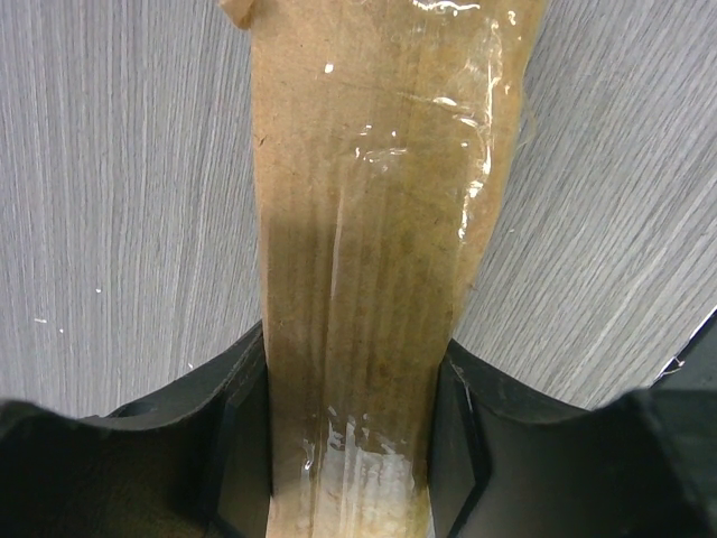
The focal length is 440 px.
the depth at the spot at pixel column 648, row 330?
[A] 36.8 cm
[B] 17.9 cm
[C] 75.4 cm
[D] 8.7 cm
B
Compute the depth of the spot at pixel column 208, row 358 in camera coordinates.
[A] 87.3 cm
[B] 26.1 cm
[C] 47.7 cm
B
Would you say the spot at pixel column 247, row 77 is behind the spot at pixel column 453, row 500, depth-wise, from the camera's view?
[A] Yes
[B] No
A
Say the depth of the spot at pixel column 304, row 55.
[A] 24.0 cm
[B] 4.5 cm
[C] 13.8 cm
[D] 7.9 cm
D
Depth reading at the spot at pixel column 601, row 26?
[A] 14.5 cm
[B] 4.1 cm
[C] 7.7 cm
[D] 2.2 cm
A
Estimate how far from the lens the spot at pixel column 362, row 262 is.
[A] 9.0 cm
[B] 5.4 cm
A
